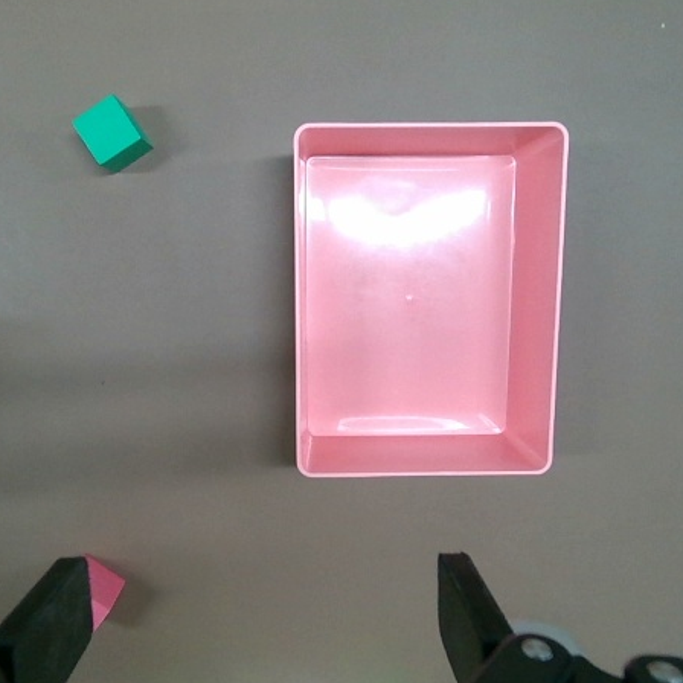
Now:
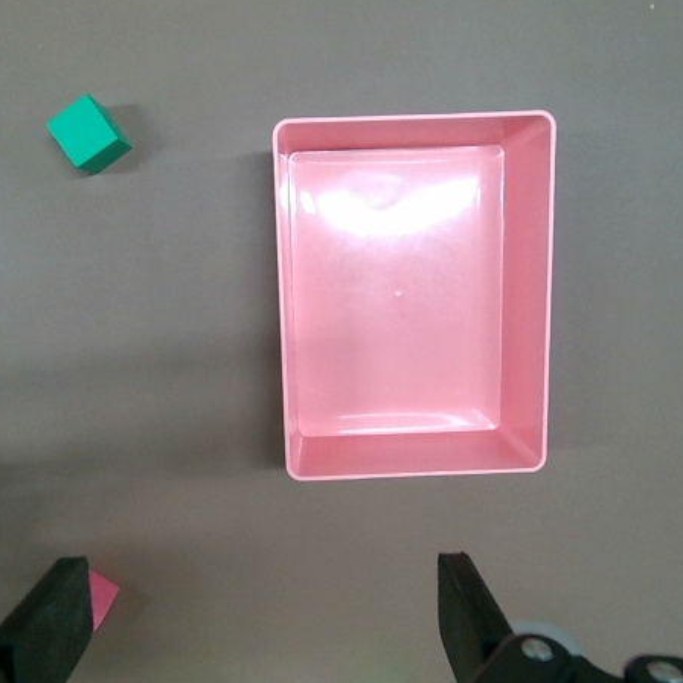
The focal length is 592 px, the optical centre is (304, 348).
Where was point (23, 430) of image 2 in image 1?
[36, 423]
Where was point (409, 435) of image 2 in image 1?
[417, 437]
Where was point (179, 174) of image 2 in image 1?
[198, 175]
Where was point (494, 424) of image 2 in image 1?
[500, 428]
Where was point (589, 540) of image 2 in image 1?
[591, 545]
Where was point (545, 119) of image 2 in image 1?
[557, 130]
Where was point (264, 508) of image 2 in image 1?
[272, 506]
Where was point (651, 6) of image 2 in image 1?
[662, 26]
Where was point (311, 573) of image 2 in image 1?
[317, 572]
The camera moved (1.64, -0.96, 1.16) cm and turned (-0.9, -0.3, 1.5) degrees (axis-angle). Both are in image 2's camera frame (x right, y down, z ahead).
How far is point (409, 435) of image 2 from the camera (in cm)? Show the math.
In image 1: (417, 437)
Lens distortion: small
Without the rotation = (417, 437) rotated by (0.9, 0.3, -1.5) degrees = (422, 425)
Shift in x = 422 - 409 = 13 px
Pixels from centre = 422 - 304 = 118 px
Depth = (focal length * move right - pixels from centre * move ahead) / shift = (592 * 1.64 - 118 * 1.16) / 13 = (970.88 - 136.88) / 13 = 834 / 13 = 64.2 cm
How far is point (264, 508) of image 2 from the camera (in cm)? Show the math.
In image 1: (272, 506)
Lens distortion: small
Without the rotation = (272, 506) rotated by (0.9, 0.3, -1.5) degrees = (279, 497)
Shift in x = 279 - 264 = 15 px
Pixels from centre = 279 - 304 = -25 px
Depth = (focal length * move right - pixels from centre * move ahead) / shift = (592 * 1.64 - (-25) * 1.16) / 15 = (970.88 - (-29)) / 15 = 999.88 / 15 = 66.7 cm
